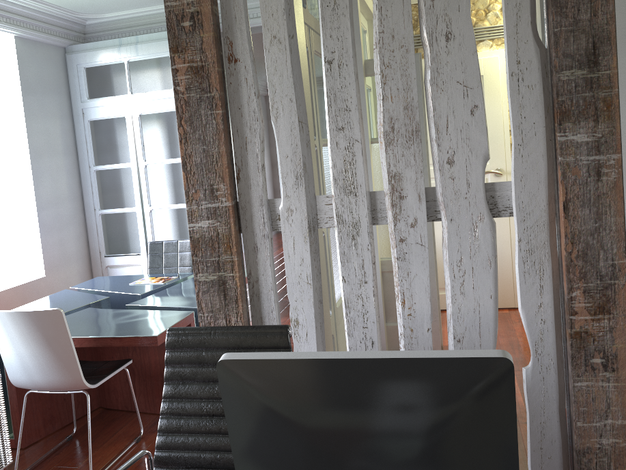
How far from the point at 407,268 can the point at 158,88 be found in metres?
4.56

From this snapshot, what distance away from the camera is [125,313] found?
3786mm

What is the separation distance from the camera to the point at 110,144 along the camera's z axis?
6.16 m

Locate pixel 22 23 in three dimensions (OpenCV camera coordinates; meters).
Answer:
(-2.49, -1.81, 5.07)

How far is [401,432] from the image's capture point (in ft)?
3.21

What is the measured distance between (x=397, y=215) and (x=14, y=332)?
2.07 meters

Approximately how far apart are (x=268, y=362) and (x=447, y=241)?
46.7 inches

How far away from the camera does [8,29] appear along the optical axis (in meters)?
4.92

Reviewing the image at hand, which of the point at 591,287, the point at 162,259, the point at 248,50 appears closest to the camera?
the point at 591,287

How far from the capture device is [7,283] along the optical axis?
513cm

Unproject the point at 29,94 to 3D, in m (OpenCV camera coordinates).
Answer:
(-2.49, -1.23, 5.22)

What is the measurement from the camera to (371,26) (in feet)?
17.3

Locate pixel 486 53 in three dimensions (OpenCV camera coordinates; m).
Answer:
(1.50, -1.57, 5.18)

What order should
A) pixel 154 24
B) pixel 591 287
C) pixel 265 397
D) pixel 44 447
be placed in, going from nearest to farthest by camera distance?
pixel 265 397
pixel 591 287
pixel 44 447
pixel 154 24

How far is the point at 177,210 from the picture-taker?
20.0 feet

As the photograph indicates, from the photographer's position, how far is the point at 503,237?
212 inches

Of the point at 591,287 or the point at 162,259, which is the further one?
the point at 162,259

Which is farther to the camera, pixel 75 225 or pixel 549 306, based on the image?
pixel 75 225

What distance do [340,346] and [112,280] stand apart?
2.45m

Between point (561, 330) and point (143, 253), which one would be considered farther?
point (143, 253)

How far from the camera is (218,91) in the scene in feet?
6.92

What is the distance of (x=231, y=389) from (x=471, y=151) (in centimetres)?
128

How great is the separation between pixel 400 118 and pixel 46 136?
14.4ft
